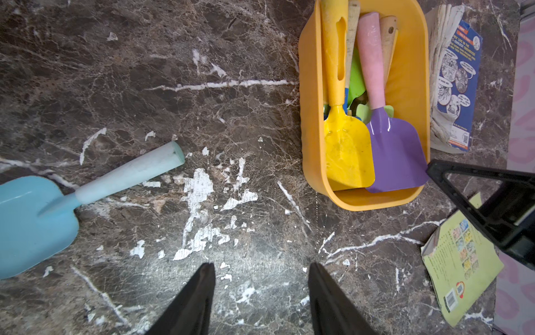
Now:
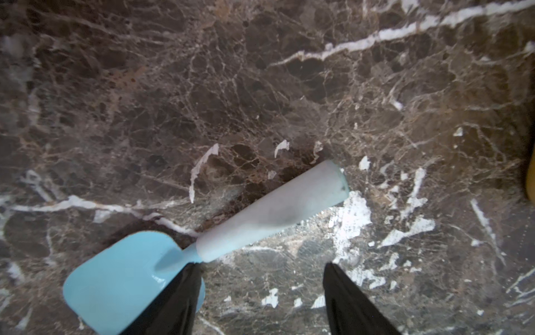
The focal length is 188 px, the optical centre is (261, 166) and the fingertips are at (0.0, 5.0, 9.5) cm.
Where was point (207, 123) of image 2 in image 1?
[100, 115]
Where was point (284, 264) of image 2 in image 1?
[150, 219]
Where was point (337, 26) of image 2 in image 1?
[183, 77]
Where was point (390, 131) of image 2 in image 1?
[219, 134]
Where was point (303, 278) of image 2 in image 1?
[165, 232]
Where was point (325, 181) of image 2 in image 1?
[165, 148]
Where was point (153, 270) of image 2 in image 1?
[34, 213]
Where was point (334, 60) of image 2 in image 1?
[183, 92]
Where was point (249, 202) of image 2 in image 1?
[121, 165]
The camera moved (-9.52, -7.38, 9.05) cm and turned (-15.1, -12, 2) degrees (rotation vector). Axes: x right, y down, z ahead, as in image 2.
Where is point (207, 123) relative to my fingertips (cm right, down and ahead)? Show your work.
Match in image 1: (100, 115)
Lens distortion: small
Corrected for the turn = (100, 115) rotated by (15.1, 12, -2) degrees = (145, 74)
Shift in x = 145 - 207 = -62 px
Pixels from centre = 145 - 261 = -116 px
Depth = (focal length * move right - pixels from centre * move ahead) / shift = (188 * (-9.52) - (-116) * 9.05) / (-62) = (-1789.76 - (-1049.8)) / (-62) = -739.96 / (-62) = 11.9 cm
Right of the camera: about -3.4 cm
Down from the camera: about -2.5 cm
Offset = (right, down, depth) - fingertips = (-3.4, -2.5, 11.9) - (0.0, 5.0, 9.5) = (-3.4, -7.5, 2.4) cm
Between the fingers? no
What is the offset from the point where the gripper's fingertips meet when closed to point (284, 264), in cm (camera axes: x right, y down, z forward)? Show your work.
Match in image 1: (150, 219)
Lens distortion: small
Corrected for the turn = (150, 219) rotated by (15.1, 12, -2) degrees = (202, 168)
Shift in y = 168 - 264 = -96 px
Pixels from centre = 168 - 166 = 2 px
Depth = (focal length * move down - pixels from centre * move ahead) / shift = (188 * (-7.38) - 2 * 9.05) / (-96) = (-1387.44 - 18.1) / (-96) = -1405.54 / (-96) = 14.6 cm
Right of the camera: about 1.9 cm
Down from the camera: about 7.2 cm
Offset = (right, down, depth) - fingertips = (1.9, 7.2, 14.6) - (0.0, 5.0, 9.5) = (1.9, 2.2, 5.1) cm
Between the fingers? no
